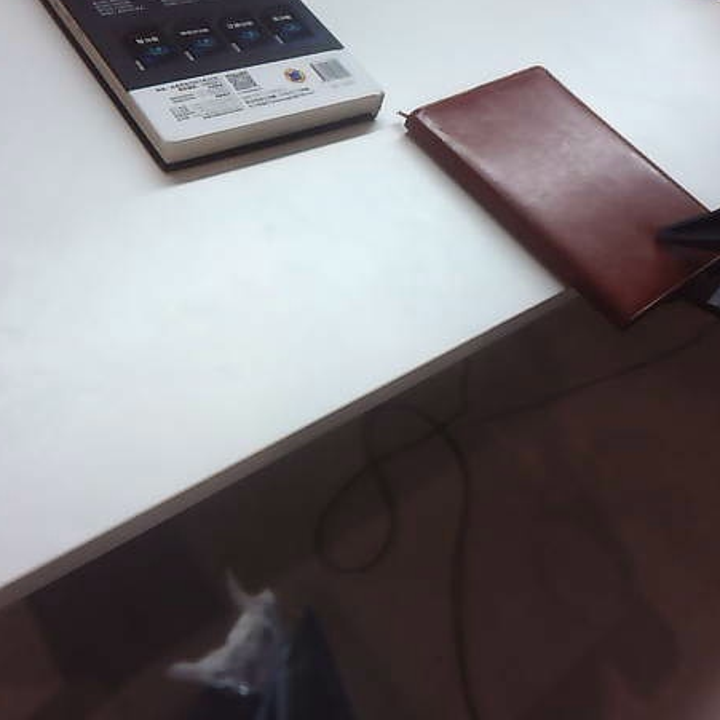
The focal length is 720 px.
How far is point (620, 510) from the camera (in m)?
1.30
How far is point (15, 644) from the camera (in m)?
0.96
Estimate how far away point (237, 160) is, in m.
0.49
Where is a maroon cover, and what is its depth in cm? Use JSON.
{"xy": [551, 170], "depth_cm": 52.8}
